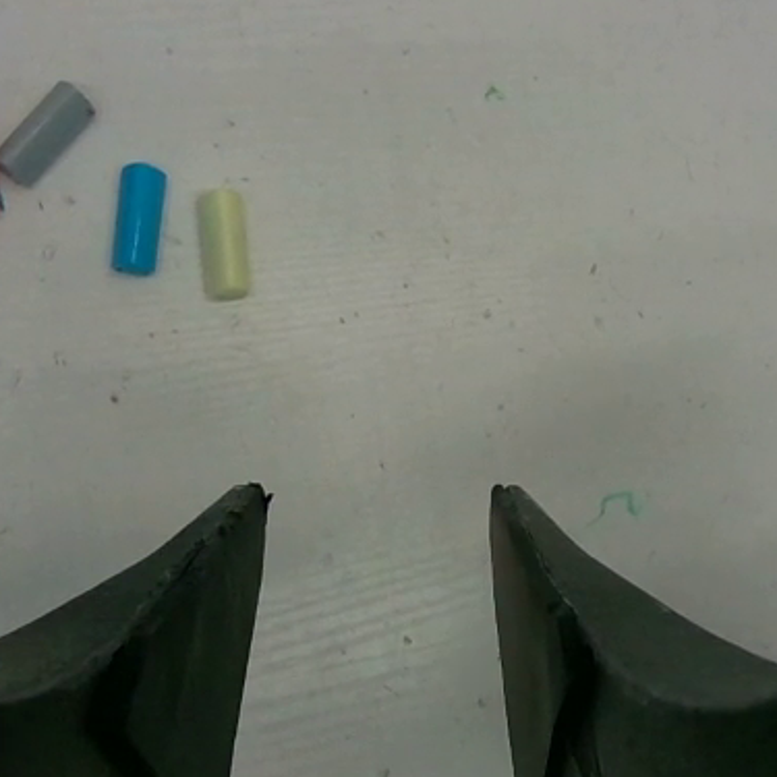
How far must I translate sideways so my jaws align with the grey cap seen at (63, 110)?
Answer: Left 9.4 cm.
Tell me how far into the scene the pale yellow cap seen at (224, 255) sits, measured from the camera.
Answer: 23.7 cm.
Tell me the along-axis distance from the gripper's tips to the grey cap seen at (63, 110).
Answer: 12.2 cm.
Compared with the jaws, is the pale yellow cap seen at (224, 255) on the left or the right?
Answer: Left.
